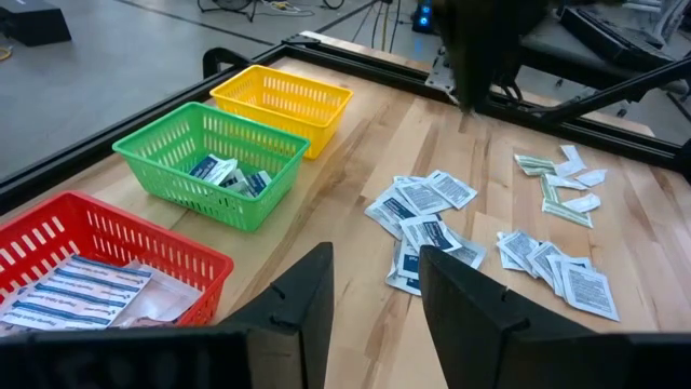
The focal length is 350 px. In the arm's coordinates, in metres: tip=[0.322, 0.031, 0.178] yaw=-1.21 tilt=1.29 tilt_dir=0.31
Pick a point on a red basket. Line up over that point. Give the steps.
Red basket: at (72, 225)
Where the gripper would land: below the picture
Gap right in the picture ≈ -0.204 m
Gap up in the picture ≈ 0.126 m
Picture right, in the arm's axes = (cos(yaw), sin(yaw)) = (cos(-1.21), sin(-1.21)) = (0.353, -0.936)
Picture up, in the arm's axes = (-sin(yaw), cos(yaw)) = (0.936, 0.353)
Move = gap right * picture right + gap up * picture up = -0.204 * (0.353, -0.936) + 0.126 * (0.936, 0.353) = (0.046, 0.235) m
Goal = tip + move = (0.322, 0.031) + (0.046, 0.235) = (0.368, 0.266) m
Length of the move = sqrt(0.046^2 + 0.235^2) = 0.239 m
Lined up already (within 0.02 m)? 0.239 >= 0.02, so no
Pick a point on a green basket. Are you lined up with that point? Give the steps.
Green basket: at (198, 131)
Where the gripper would land: below the picture
Gap right in the picture ≈ -0.164 m
Gap up in the picture ≈ 0.291 m
Picture right, in the arm's axes = (cos(yaw), sin(yaw)) = (cos(-1.21), sin(-1.21)) = (0.353, -0.936)
Picture up, in the arm's axes = (-sin(yaw), cos(yaw)) = (0.936, 0.353)
Move = gap right * picture right + gap up * picture up = -0.164 * (0.353, -0.936) + 0.291 * (0.936, 0.353) = (0.214, 0.256) m
Goal = tip + move = (0.322, 0.031) + (0.214, 0.256) = (0.536, 0.287) m
Length of the move = sqrt(0.214^2 + 0.256^2) = 0.334 m
Lined up (within 0.02 m)? 0.334 >= 0.02, so no
